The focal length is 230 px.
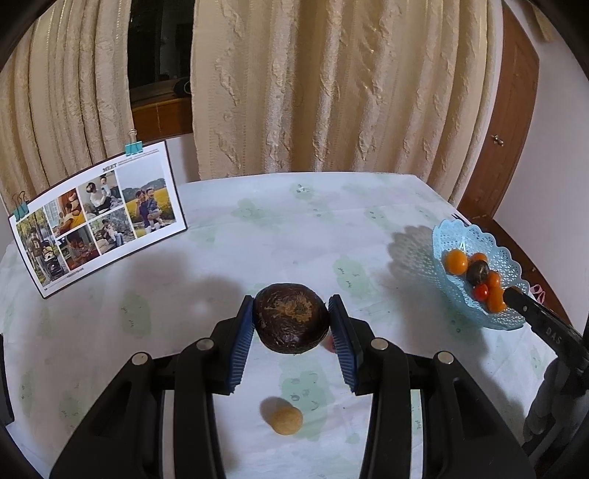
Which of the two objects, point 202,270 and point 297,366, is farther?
point 202,270

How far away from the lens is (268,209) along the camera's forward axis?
1.234ft

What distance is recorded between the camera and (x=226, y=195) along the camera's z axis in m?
0.390

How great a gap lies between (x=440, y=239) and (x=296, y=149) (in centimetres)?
51.2

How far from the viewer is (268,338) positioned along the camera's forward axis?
10.4 cm

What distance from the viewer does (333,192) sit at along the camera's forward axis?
439 mm

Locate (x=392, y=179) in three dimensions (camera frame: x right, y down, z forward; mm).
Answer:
(253, -159, 515)

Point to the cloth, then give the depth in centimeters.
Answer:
(294, 228), 34.5 centimeters

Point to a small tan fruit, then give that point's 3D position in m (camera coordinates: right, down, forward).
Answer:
(286,420), at (-0.004, 0.141, 0.139)

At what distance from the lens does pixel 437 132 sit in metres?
0.677

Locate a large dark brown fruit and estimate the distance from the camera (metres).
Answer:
(291, 317), 0.105 metres

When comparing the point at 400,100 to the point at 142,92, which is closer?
the point at 142,92

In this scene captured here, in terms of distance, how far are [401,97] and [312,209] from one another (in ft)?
2.055

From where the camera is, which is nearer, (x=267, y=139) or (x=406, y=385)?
(x=406, y=385)

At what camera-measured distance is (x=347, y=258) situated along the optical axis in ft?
1.010

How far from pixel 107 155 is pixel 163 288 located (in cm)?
44.9

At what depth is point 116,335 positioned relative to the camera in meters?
0.185

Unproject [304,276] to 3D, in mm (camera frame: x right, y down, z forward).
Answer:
(15, 42, 279)

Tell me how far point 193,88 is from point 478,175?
1.752 meters

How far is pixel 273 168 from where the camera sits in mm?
590
